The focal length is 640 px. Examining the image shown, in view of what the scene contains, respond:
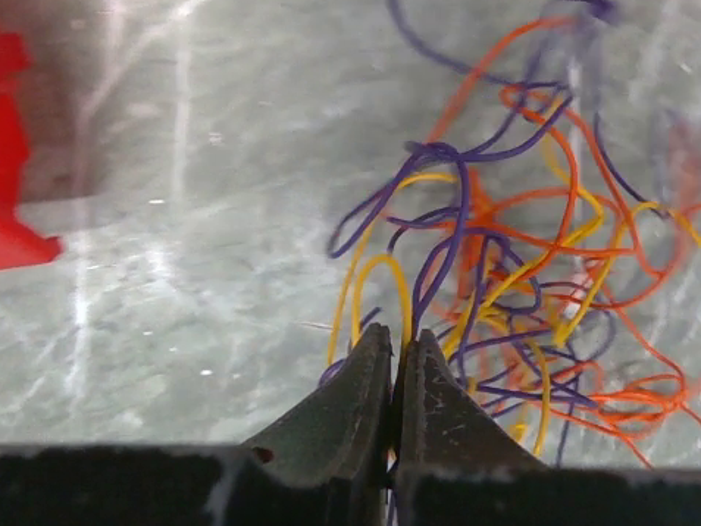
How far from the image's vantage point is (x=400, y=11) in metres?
0.20

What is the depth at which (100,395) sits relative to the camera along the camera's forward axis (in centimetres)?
24.9

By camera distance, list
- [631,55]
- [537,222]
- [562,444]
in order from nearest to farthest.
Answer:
[631,55] → [537,222] → [562,444]

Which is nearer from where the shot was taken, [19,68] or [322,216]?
[19,68]

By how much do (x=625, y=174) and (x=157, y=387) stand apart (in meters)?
0.20

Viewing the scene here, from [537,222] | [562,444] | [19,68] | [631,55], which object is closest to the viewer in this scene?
[19,68]

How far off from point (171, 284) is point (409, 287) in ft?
0.28

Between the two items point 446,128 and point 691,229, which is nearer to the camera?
point 446,128

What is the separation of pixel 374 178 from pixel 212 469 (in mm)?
194

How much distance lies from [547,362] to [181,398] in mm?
147

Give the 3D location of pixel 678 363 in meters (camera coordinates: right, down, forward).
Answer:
(0.147, 0.045, 0.268)

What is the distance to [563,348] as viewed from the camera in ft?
0.84

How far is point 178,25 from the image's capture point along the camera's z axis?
0.20 meters

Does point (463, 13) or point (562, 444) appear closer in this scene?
point (463, 13)

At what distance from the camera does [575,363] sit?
262 mm

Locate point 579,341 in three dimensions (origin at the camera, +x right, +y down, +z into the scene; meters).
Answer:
(0.097, 0.033, 0.258)

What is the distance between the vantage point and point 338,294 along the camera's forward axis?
0.24 metres

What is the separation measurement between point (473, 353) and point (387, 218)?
6.8 cm

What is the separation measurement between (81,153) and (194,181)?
0.115 feet

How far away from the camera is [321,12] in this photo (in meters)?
0.20

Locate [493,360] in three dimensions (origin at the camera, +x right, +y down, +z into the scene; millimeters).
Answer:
(59, 40, 255)

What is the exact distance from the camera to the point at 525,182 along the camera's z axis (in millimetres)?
229

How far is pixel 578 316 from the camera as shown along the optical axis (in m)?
0.25
